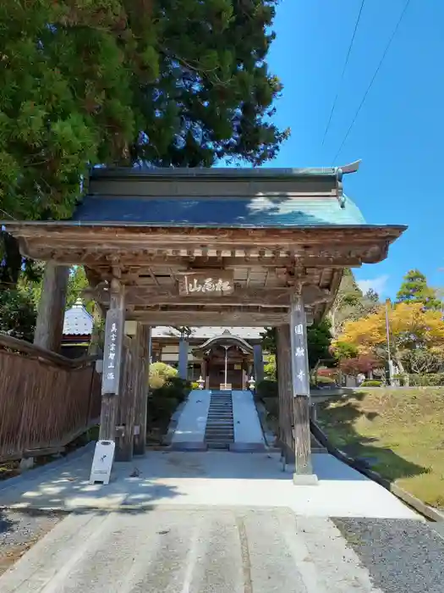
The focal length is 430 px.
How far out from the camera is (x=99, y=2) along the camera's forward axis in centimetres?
590

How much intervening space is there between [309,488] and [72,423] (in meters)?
6.23

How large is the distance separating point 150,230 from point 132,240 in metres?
0.38

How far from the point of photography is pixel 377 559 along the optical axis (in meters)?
3.80

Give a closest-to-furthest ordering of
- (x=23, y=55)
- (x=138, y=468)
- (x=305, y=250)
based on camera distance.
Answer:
(x=23, y=55)
(x=305, y=250)
(x=138, y=468)

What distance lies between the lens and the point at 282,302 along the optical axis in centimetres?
798

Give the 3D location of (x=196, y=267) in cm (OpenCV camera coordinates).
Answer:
(-47, -54, 791)

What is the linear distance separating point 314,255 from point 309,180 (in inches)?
112

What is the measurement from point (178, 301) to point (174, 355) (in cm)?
2393

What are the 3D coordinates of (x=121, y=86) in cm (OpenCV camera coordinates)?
(-182, -378, 776)

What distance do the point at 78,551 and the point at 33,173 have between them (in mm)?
5070

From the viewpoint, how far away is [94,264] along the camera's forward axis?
7.59m

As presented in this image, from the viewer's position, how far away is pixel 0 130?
17.9ft

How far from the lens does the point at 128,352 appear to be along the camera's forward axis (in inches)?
384

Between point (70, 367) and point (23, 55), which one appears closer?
point (23, 55)

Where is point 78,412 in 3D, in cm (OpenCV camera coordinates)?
(-365, 293, 1091)

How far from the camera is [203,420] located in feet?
54.0

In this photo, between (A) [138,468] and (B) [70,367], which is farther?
(B) [70,367]

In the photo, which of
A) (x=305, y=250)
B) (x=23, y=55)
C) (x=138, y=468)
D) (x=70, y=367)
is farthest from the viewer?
(x=70, y=367)

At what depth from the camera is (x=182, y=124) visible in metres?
13.2

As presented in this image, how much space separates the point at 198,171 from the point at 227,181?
69 centimetres

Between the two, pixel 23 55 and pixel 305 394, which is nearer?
pixel 23 55

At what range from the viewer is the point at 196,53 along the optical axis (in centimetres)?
1015
